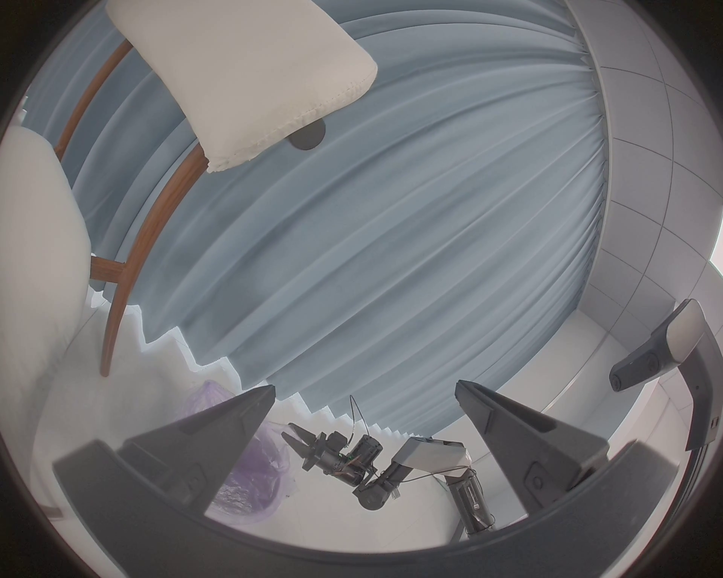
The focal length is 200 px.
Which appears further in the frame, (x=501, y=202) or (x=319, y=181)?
(x=501, y=202)

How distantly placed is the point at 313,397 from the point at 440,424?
1824 millimetres

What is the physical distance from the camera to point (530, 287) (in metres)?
0.976

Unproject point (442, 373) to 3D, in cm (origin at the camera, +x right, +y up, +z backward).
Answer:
(50.9, -52.9, -112.0)

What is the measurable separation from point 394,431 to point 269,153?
203.3 cm

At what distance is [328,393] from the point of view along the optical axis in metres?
0.852

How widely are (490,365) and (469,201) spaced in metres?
1.402

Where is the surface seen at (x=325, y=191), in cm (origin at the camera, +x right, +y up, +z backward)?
(-9.7, 25.9, -47.1)

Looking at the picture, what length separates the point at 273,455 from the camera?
344mm

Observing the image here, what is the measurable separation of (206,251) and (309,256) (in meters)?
0.238

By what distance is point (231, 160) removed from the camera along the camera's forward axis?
88 millimetres

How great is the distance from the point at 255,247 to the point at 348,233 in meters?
0.260

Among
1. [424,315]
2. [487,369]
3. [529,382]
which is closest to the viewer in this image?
[424,315]

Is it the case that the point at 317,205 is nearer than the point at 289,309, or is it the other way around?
the point at 317,205

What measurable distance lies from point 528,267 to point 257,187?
128.3 cm

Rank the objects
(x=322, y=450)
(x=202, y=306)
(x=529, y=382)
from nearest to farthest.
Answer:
(x=322, y=450), (x=202, y=306), (x=529, y=382)

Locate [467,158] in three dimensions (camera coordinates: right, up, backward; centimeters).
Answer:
(29.7, 37.0, -44.2)

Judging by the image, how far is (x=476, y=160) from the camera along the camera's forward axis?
469 millimetres

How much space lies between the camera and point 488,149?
1.442ft

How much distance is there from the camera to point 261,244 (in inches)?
19.05

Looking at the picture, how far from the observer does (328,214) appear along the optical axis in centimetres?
47.1

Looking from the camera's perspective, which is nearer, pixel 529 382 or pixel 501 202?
pixel 501 202

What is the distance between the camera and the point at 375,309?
70.2 centimetres
